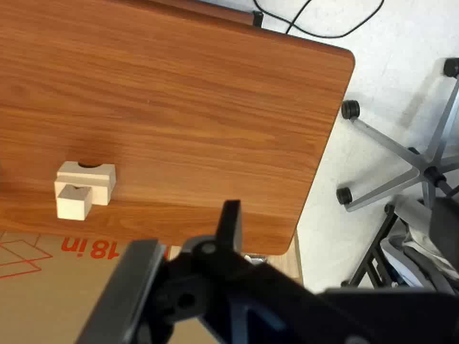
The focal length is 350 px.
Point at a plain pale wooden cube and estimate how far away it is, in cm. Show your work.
Location: (73, 201)
Edges: (72, 219), (75, 187)
Size in the image = √((75 − 72)² + (219 − 187)²) = 32 px
Real size ≈ 3.8 cm
Depth = focal length × real size ÷ size in the image = 350 × 3.8 ÷ 32 = 41.6 cm
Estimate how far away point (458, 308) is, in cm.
8.8
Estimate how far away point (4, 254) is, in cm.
48.3
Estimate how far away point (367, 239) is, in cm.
167.7
